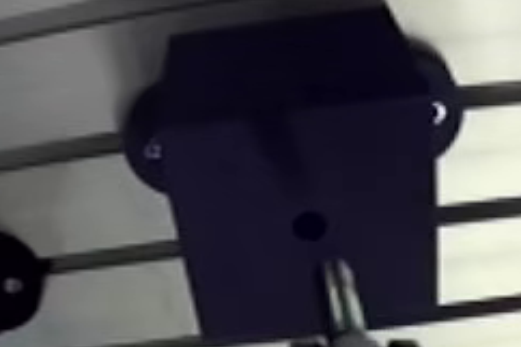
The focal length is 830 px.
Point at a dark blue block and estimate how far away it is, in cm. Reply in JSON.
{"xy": [302, 171], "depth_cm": 22.1}
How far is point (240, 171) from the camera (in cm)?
22.1
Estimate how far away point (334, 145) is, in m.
0.215
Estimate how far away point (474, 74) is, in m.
0.272
